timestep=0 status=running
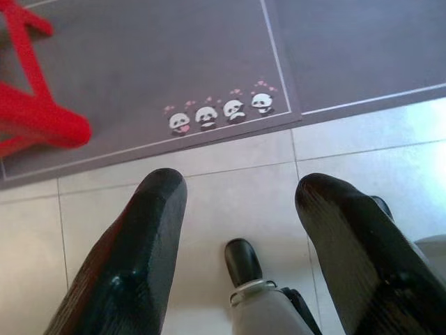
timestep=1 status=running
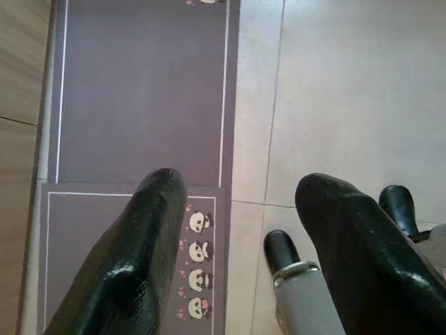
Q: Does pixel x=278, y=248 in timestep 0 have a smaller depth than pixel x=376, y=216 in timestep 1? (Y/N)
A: N
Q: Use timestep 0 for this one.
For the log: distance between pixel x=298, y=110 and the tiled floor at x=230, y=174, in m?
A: 0.219 m
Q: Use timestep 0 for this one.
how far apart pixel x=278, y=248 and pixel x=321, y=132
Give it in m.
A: 0.283 m
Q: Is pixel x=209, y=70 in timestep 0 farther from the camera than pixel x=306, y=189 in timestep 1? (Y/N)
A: Y
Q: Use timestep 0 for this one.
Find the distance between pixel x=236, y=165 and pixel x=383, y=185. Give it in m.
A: 0.338 m
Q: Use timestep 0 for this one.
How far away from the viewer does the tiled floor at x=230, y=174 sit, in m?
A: 0.662 m
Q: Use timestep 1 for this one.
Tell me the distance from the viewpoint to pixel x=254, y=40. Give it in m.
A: 0.664 m
